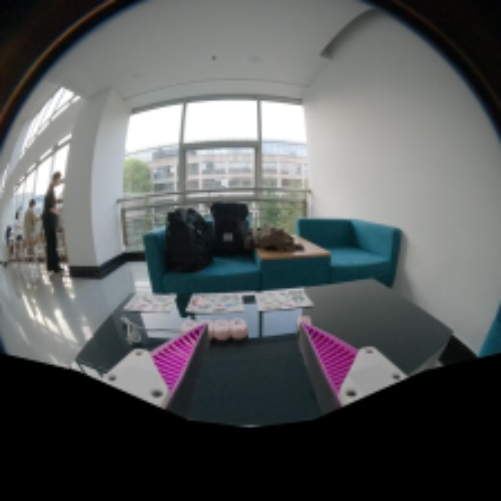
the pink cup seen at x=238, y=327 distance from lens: 52.5 centimetres
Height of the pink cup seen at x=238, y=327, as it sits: 3.3 centimetres
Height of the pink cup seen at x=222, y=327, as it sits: 3.4 centimetres
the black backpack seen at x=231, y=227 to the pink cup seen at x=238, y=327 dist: 107.8 centimetres
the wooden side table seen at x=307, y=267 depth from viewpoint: 117.1 centimetres
